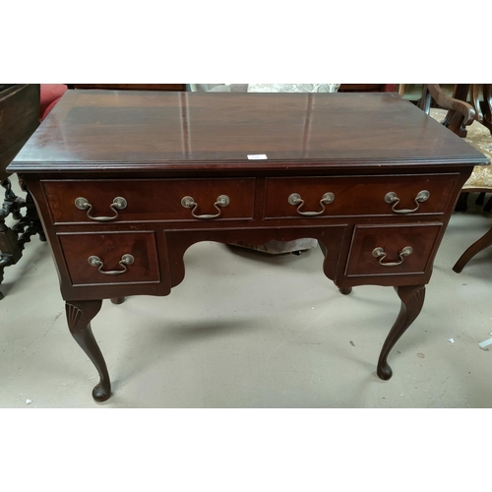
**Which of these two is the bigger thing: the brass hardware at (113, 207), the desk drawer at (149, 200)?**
the desk drawer

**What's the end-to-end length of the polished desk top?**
1.09 m

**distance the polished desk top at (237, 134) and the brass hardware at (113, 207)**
0.34 m

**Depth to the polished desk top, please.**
1.36 m

